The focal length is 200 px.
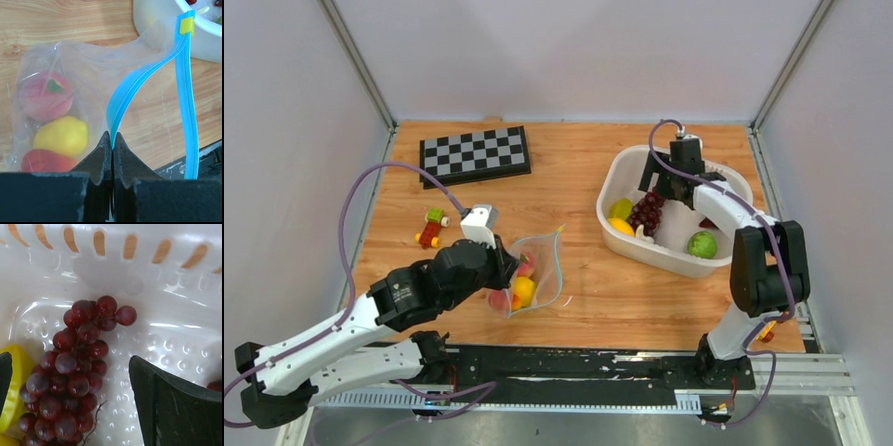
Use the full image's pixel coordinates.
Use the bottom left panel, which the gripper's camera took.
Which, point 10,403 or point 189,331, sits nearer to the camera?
point 10,403

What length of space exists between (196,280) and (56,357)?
0.129 meters

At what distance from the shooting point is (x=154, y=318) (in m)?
0.214

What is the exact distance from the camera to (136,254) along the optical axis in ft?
0.271

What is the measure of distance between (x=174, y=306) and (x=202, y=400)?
13.4cm

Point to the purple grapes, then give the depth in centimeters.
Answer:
[73, 372], 17.9 centimeters

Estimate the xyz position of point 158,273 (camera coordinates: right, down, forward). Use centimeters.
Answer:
(2.3, -3.0, 10.2)

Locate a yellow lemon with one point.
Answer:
(15, 381)

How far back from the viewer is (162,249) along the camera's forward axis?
75 millimetres

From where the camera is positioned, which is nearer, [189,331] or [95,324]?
[95,324]

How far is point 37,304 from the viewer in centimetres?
21.6

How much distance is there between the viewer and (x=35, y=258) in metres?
0.103

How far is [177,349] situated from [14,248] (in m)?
0.183

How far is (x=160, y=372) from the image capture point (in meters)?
0.109

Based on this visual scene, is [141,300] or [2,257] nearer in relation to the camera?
[2,257]

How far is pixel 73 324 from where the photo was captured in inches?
7.42

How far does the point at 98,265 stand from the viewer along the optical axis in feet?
0.338

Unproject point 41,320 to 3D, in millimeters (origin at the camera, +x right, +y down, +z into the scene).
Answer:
(-80, -17, 219)

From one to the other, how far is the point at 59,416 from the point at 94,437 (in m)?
0.087
